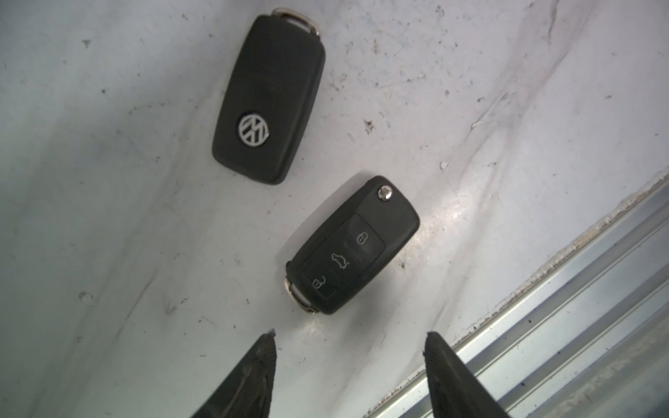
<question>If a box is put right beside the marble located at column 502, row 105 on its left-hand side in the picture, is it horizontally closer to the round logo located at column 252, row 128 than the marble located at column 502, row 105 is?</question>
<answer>yes</answer>
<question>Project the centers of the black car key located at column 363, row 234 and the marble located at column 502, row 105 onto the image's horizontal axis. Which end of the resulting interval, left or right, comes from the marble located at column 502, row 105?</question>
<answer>right</answer>
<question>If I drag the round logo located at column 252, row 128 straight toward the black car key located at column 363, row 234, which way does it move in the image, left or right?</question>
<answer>right</answer>
